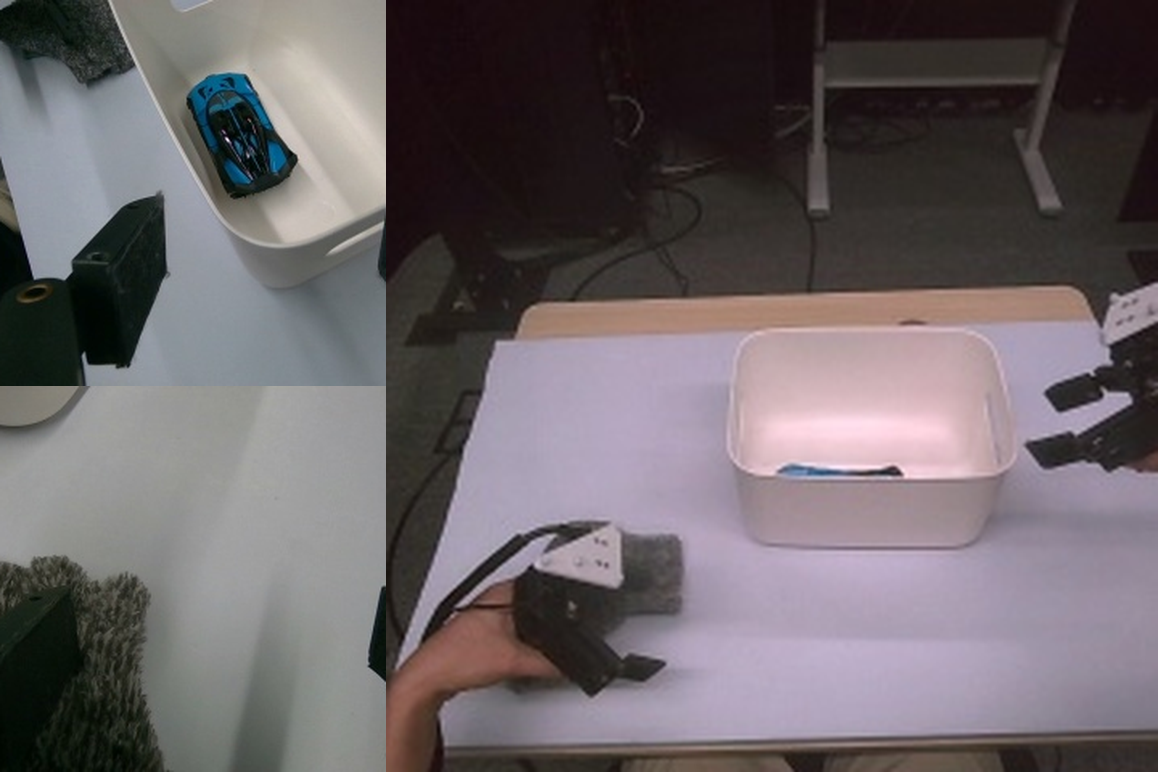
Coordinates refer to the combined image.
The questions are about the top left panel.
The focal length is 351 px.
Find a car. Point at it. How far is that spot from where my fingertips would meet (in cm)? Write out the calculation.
Where the fingertips would meet: pixel (267, 213), depth ~ 11.2 cm
Car: pixel (241, 132), depth ~ 31.3 cm
Forward = object depth - fingertip depth = 31.3 - 11.2 = 20.1 cm
Right of the fingertips ~ -0.6 cm
Down from the fingertips ~ -6.0 cm
Distance = sqrt(forward**2 + right**2 + down**2) = sqrt(20.1**2 + (-0.6)**2 + (-6.0)**2) = 21.0 cm
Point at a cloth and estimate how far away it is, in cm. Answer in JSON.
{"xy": [50, 35], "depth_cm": 38.7}
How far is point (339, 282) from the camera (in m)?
0.293
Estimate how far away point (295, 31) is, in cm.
38.0
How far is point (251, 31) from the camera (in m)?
0.370
